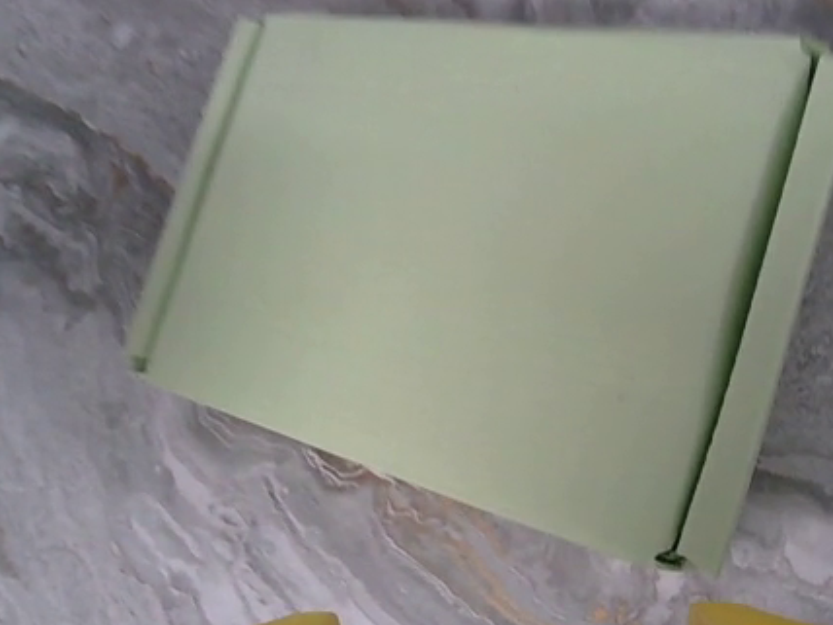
[INFO] object width the paper box: 10.2 cm.
[INFO] depth at the paper box: 16.1 cm.
